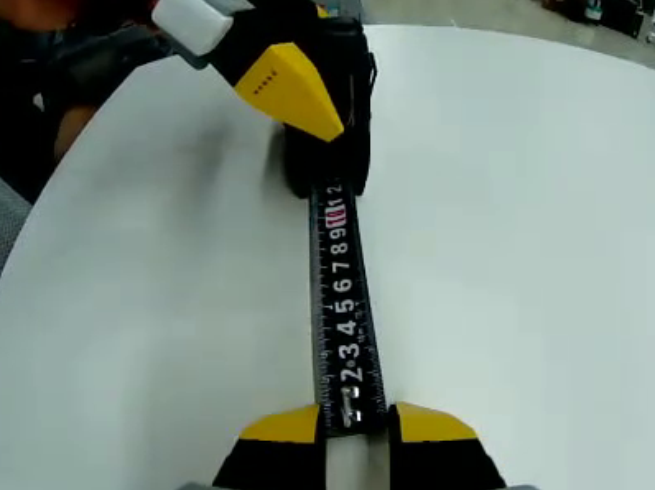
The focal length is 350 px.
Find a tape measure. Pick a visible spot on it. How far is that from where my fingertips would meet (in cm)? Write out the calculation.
Where the fingertips would meet: at (374, 399), depth ≈ 12.5 cm
Tape measure: at (351, 395), depth ≈ 11.3 cm
Ahead = object depth - fingertip depth = 11.3 - 12.5 = -1.2 cm
Right of the fingertips ≈ -0.9 cm
Down from the fingertips ≈ -0.8 cm
Total distance = sqrt(ahead^2 + right^2 + down^2) = sqrt((-1.2)^2 + (-0.9)^2 + (-0.8)^2) = 1.7 cm
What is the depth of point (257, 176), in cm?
20.7
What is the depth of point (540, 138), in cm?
23.3
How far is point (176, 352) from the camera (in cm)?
13.9
